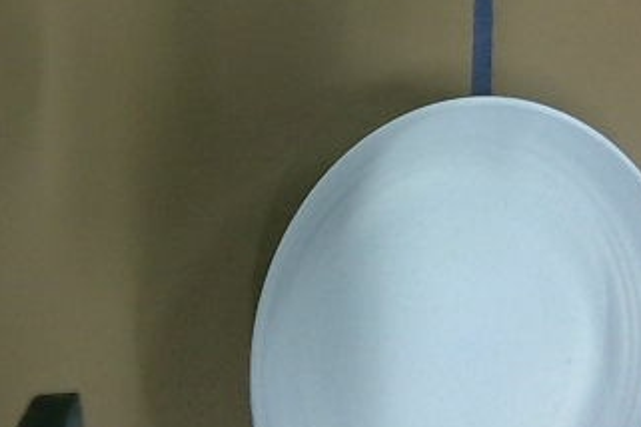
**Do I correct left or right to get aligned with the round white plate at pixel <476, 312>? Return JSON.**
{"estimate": "right"}

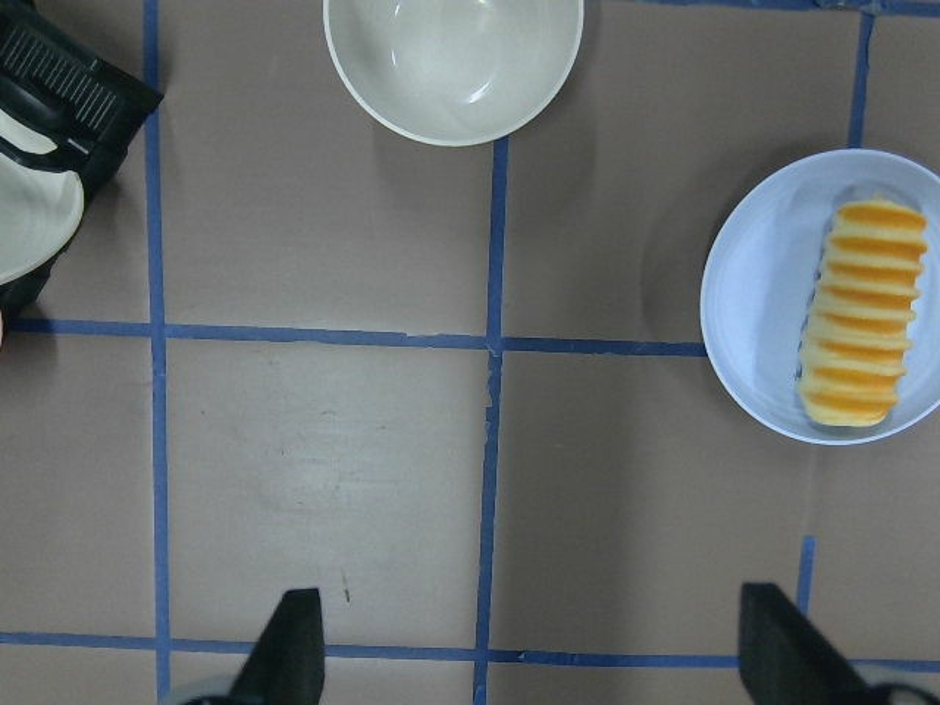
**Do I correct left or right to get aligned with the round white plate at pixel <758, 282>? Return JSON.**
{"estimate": "right"}

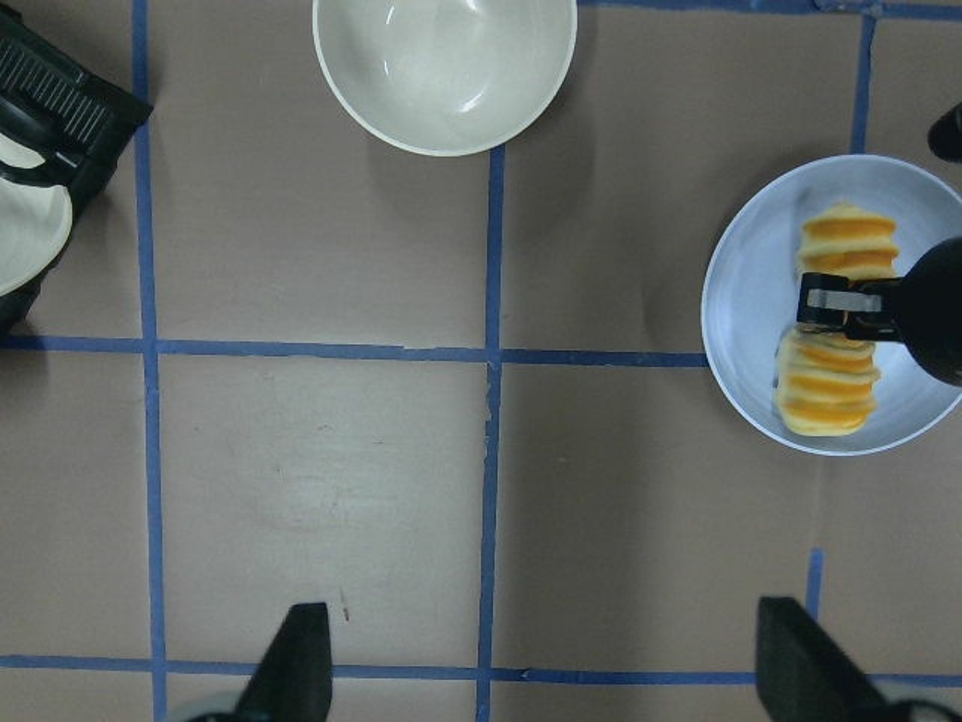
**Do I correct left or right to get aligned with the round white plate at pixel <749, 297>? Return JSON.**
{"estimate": "right"}

